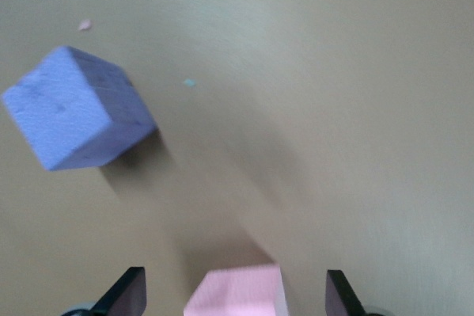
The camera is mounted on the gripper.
To get my fingers lined up with the purple block at pixel (77, 110), which way and how far do I move sideways?
Left by 9.3 cm.
Move the end effector until it points at the pink block at pixel (236, 312) — how far in each direction, sideways and vertical?
Left by 0.1 cm; down by 2.6 cm.
how far ahead along the gripper direction is the purple block at pixel (77, 110)
~2.0 cm.
How far in the gripper's pointing direction does the pink block at pixel (236, 312) lie beyond the fingertips?
~1.7 cm.
